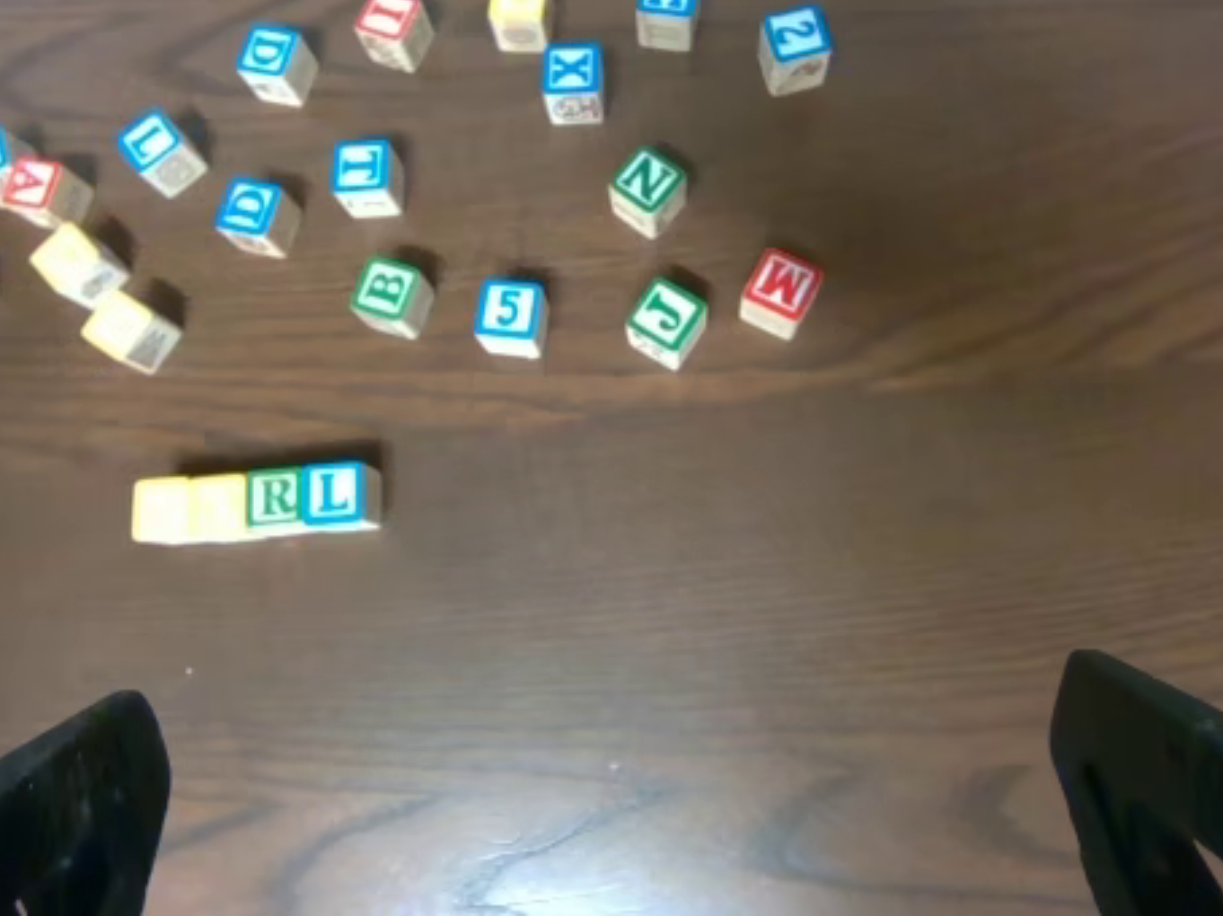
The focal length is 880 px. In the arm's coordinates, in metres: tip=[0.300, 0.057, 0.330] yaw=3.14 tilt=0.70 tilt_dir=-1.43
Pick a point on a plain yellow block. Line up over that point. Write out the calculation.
Plain yellow block: at (219, 494)
Where the gripper would land: (669, 684)
Offset right in the image ≈ -0.221 m
Offset up in the image ≈ 0.090 m
Image right, in the arm's axes = (cos(yaw), sin(yaw)) = (cos(3.14), sin(3.14)) = (-1.000, 0.002)
Image up, in the arm's axes = (-sin(yaw), cos(yaw)) = (-0.002, -1.000)
Move = offset right * image right + offset up * image up = -0.221 * (-1.000, 0.002) + 0.090 * (-0.002, -1.000) = (0.221, -0.090) m
New position = tip + move = (0.300, 0.057) + (0.221, -0.090) = (0.521, -0.033) m
Distance to move = sqrt(0.221^2 + (-0.090)^2) = 0.239 m
Lined up before the move (within 0.02 m)? 0.239 >= 0.02, so no
